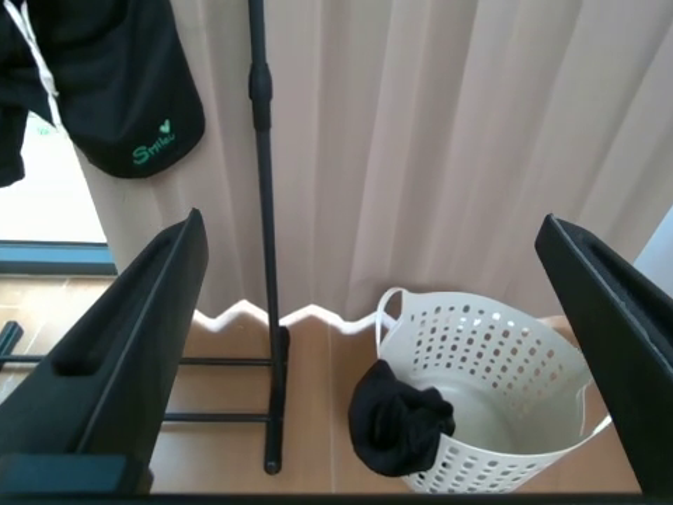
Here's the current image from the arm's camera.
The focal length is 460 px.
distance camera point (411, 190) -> 105.0 cm
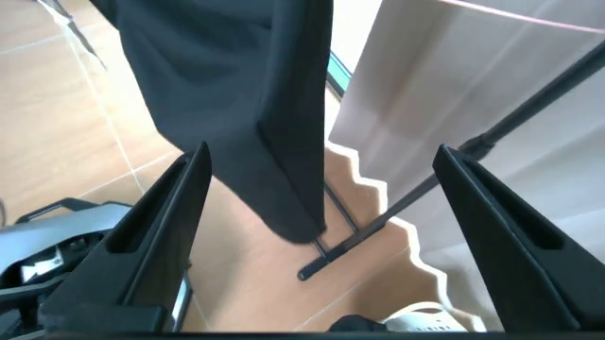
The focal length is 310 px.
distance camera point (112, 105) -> 126.2 cm
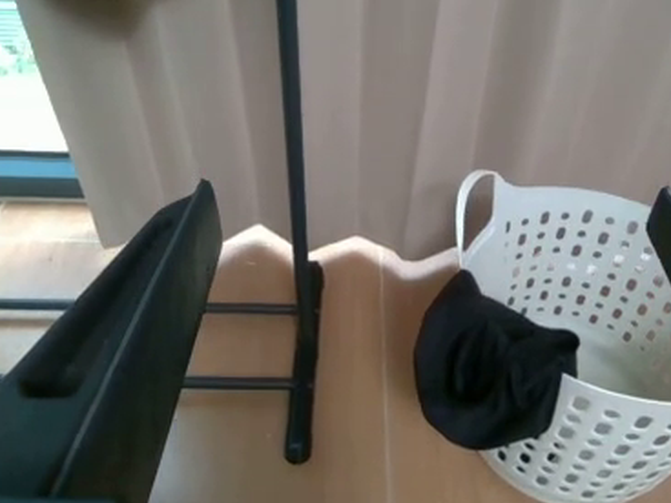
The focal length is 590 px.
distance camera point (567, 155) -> 100.5 cm
